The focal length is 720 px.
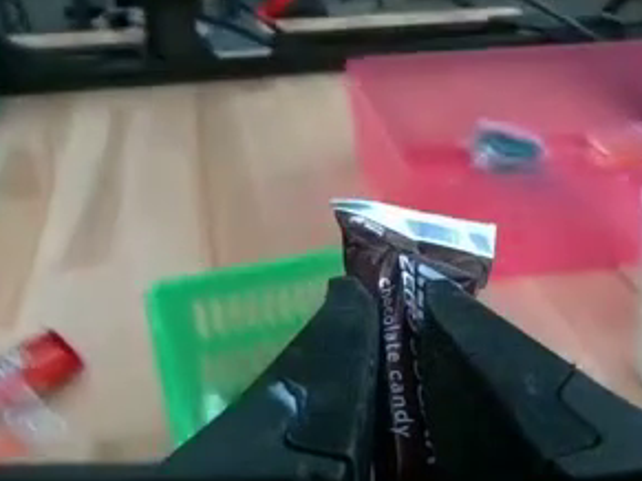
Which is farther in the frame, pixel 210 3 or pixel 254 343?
pixel 210 3

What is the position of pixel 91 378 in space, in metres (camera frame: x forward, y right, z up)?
(0.325, -0.101, -0.061)

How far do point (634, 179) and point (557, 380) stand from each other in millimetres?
318

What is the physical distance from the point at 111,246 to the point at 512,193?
225 millimetres

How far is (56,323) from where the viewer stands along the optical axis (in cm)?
35.8

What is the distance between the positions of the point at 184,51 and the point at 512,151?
1.028ft

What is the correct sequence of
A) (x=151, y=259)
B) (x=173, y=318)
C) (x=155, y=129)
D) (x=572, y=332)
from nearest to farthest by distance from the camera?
(x=173, y=318) < (x=572, y=332) < (x=151, y=259) < (x=155, y=129)

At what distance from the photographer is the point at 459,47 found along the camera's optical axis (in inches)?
26.52

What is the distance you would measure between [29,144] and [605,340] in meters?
0.42

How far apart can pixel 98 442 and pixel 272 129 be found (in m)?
0.31

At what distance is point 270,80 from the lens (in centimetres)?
64.5

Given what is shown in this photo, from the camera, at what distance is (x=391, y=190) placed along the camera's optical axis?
1.313 feet

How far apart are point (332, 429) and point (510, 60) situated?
481mm

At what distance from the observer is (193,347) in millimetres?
296

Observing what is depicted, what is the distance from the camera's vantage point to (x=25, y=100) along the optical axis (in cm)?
61.6

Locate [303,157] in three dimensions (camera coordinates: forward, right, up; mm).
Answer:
(511, -12, 59)

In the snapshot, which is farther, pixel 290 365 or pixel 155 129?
pixel 155 129

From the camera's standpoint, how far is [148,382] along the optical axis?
322mm

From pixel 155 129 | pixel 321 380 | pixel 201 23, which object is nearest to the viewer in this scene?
pixel 321 380

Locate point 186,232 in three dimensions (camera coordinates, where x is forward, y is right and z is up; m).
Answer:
(0.428, -0.079, 0.005)

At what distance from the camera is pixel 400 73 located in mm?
489

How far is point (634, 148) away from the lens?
47.8cm

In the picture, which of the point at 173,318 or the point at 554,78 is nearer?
the point at 173,318
